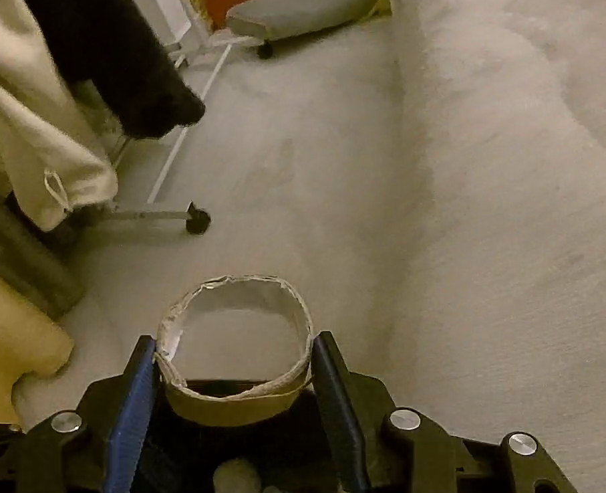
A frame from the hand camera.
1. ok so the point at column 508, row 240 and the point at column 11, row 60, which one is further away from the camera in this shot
The point at column 11, row 60.
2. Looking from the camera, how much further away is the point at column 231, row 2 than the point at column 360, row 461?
About 1.204 meters.
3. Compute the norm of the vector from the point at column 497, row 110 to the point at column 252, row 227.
About 0.594 meters.
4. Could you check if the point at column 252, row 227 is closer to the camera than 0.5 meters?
No.
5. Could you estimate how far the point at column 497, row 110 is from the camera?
About 0.205 meters.
